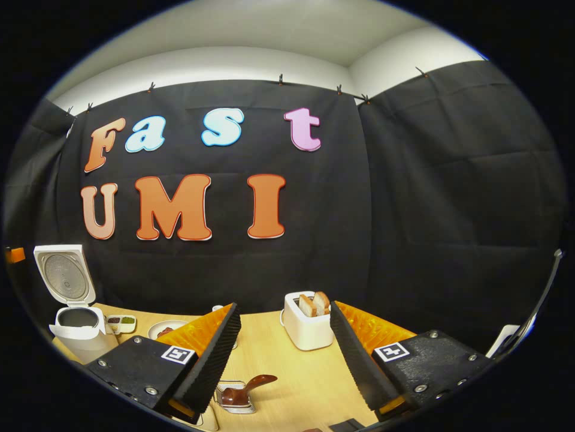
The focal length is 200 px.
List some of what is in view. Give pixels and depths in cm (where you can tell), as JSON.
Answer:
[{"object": "small divided dish", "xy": [121, 324]}, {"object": "chopstick holder", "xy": [241, 410]}, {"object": "rice cooker", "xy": [78, 327]}, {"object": "toaster", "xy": [307, 327], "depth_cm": 45.1}]

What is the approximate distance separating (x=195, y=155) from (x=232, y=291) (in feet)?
2.329

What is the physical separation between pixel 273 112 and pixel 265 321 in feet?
3.510

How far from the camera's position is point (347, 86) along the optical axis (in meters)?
1.494

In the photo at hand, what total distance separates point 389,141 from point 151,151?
1.145m

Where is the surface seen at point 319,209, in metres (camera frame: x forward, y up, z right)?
(0.878, 0.036, 0.148)

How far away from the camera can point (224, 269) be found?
77.3cm

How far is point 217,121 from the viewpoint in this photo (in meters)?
0.750

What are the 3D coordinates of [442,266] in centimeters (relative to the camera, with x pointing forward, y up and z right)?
(54.7, -21.8, 61.2)

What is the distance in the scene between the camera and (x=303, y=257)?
860mm

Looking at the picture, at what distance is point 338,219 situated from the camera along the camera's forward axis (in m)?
0.898

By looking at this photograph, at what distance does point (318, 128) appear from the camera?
2.911 feet

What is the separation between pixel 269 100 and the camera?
2.664ft

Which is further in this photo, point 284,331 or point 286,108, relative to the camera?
point 286,108

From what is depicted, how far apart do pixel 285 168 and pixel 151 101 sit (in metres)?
0.870

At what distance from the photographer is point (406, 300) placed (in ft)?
2.195

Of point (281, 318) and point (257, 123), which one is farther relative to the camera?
point (257, 123)
